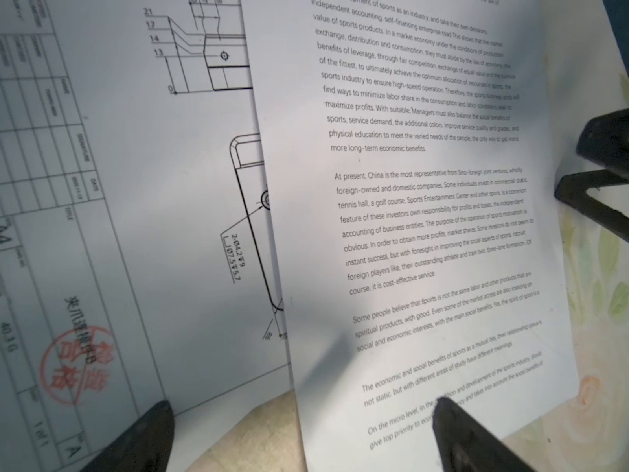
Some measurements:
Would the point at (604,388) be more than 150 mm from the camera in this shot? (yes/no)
Yes
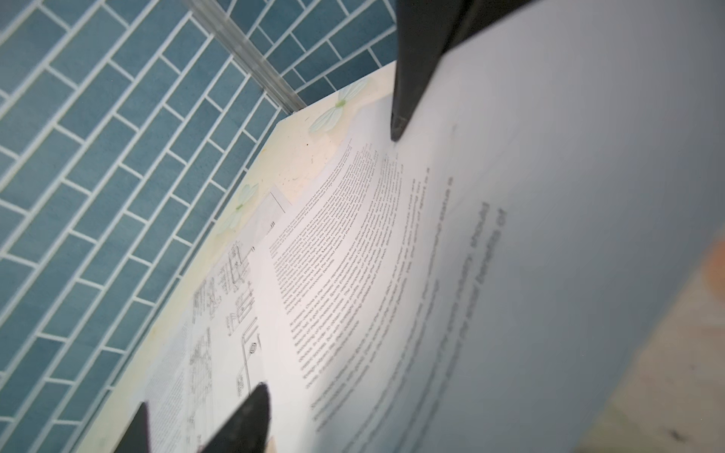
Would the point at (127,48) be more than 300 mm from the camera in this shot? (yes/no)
Yes
